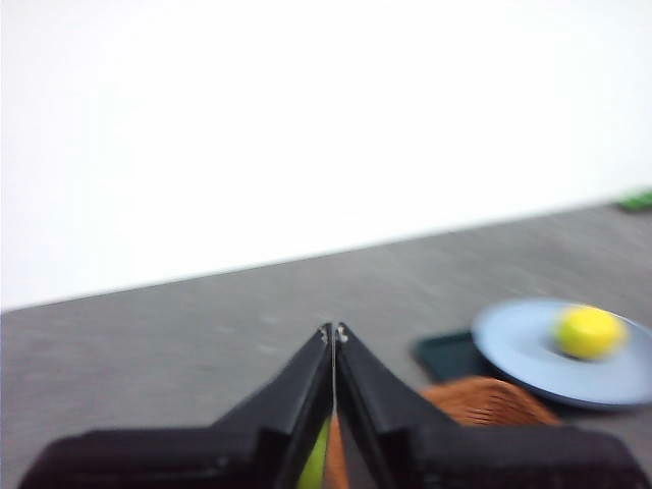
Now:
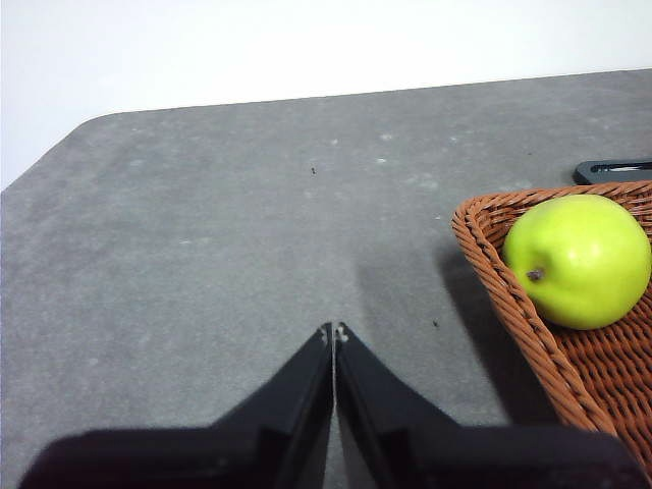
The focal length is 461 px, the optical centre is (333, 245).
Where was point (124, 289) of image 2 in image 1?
out of view
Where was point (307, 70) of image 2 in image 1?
[181, 249]
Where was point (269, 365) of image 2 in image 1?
out of view
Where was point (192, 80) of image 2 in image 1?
[68, 270]
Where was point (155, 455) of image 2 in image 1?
on the gripper
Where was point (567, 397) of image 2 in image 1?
out of view
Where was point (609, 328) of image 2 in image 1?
out of view
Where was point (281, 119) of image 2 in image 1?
[160, 299]
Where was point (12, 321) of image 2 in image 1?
out of view
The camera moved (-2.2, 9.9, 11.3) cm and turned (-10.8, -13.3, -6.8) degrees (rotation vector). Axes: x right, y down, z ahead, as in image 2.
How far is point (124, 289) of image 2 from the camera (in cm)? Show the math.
Same point in image 1: out of view, so can't triangulate
Depth ≈ 34.8 cm
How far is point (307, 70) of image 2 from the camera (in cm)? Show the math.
Same point in image 1: (181, 249)
Lens distortion: small
Corrected for the turn = (181, 249) rotated by (10.8, 13.3, 6.8) degrees = (297, 151)
Parallax in y = 151 − 70 = 81 px
Pixels from centre = 151 − 245 = -94 px
Depth = (focal length × move down − pixels from centre × move ahead) ÷ parallax = (461 × 9.9 − (-94) × 11.3) ÷ 81 = (4563.9 − (-1062.2)) ÷ 81 = 5626.1 ÷ 81 = 69.5 cm
